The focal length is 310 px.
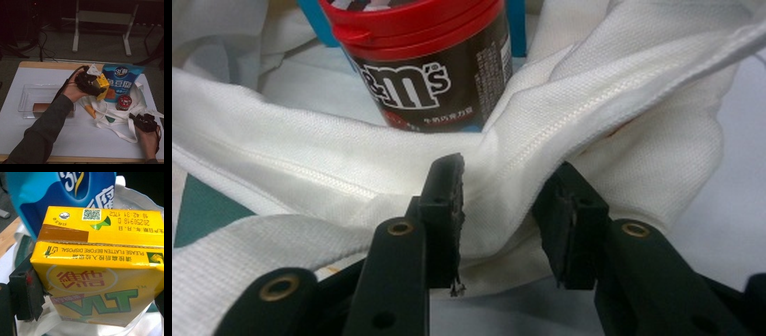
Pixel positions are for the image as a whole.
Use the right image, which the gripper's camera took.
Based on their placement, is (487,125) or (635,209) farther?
(487,125)

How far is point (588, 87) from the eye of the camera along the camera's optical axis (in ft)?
0.249

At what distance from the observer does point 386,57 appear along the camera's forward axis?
0.095 meters

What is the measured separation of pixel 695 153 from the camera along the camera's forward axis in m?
0.090

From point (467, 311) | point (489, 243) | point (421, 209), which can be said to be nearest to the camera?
point (421, 209)

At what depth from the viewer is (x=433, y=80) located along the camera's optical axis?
0.103 metres

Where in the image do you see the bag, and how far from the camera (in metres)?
[312, 182], 0.122 metres

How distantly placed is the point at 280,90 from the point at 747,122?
265 mm

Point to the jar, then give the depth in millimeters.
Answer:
[428,69], 99 millimeters

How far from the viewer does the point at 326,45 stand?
22.8cm

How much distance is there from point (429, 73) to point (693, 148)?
0.085 m

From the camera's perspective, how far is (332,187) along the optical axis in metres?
0.113

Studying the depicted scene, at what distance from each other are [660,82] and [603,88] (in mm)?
12

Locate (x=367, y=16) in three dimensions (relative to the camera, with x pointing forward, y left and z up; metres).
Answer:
(0.085, 0.028, 0.043)

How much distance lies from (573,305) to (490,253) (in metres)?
0.040

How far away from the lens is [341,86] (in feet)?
0.653

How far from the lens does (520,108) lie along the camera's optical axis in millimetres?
86

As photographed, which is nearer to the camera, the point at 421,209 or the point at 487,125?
the point at 421,209

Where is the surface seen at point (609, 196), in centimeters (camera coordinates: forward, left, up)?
(8.9, -4.2, -0.9)
